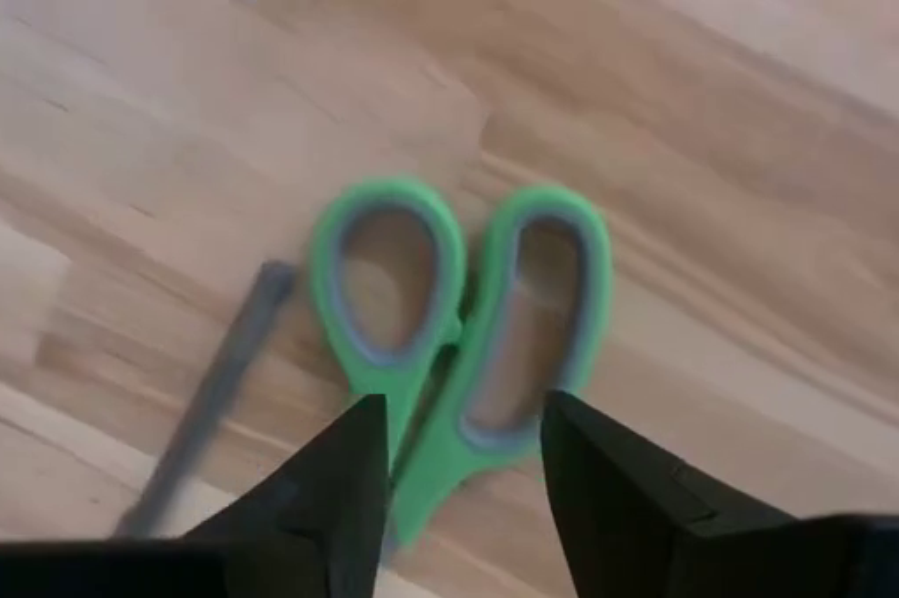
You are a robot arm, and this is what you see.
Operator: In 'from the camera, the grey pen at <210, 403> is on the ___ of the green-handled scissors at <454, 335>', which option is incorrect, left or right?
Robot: right
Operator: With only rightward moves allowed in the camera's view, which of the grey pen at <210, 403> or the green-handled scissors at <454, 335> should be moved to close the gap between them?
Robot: the grey pen
